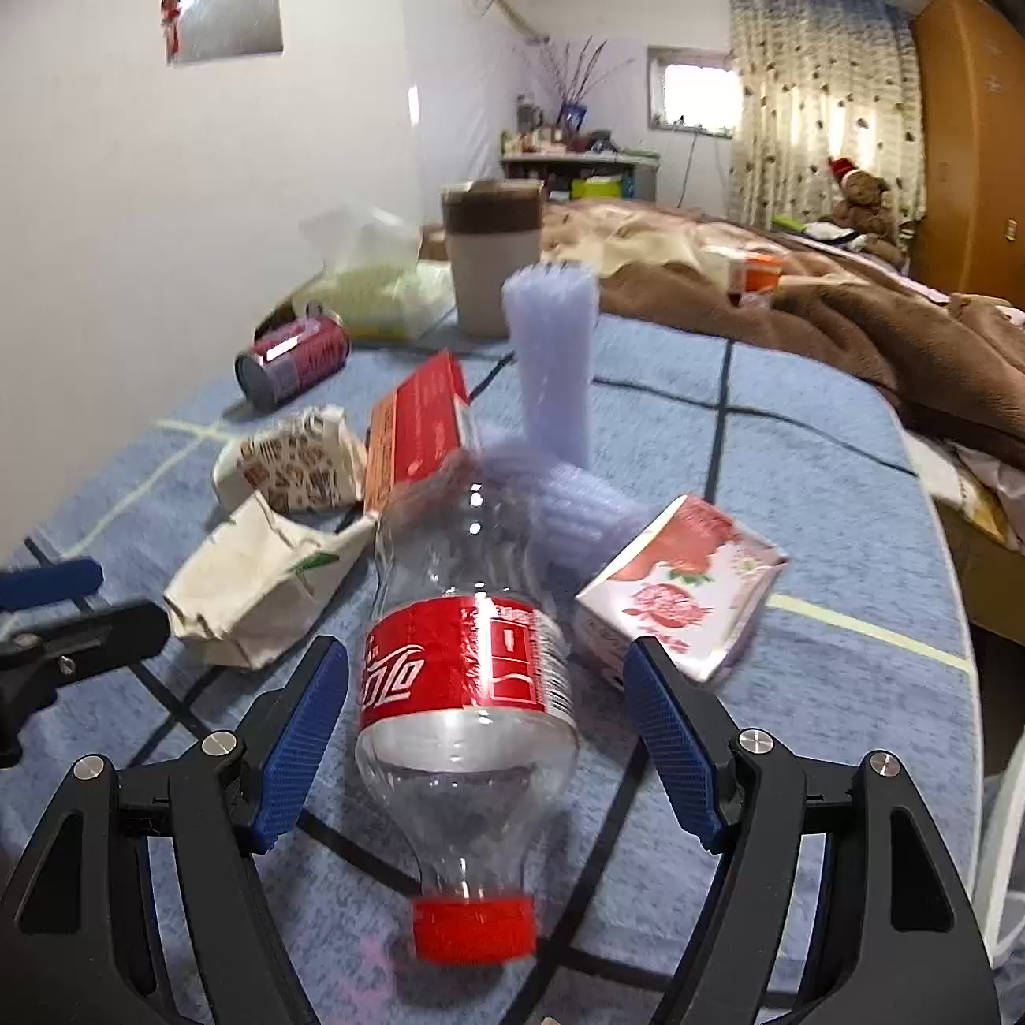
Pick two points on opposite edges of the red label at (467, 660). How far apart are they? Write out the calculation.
Real size ≈ 5.1 cm
Edge pixels: (364, 663), (562, 659)
Apparent size = √((562 − 364)² + (663 − 659)²) = 198 px
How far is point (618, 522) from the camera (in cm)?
16.7
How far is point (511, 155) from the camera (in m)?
1.882
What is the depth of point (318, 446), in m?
0.225
